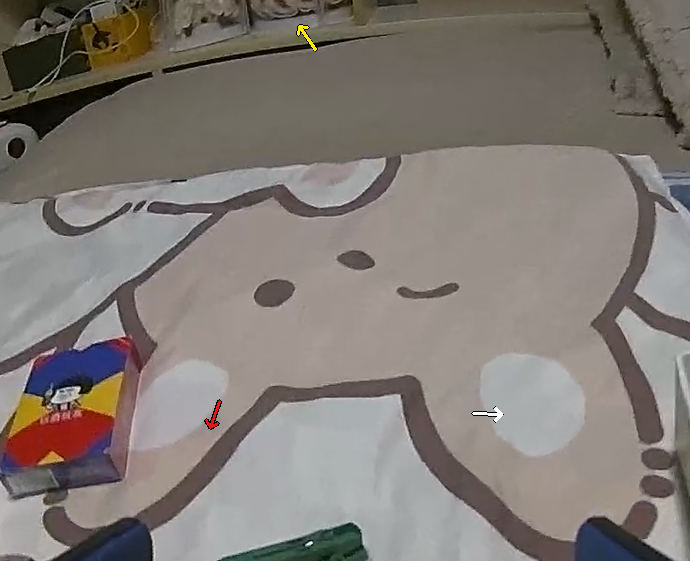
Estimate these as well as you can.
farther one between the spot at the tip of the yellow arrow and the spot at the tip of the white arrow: The spot at the tip of the yellow arrow
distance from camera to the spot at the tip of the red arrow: 289 millimetres
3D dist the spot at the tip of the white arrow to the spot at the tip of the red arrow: 130 millimetres
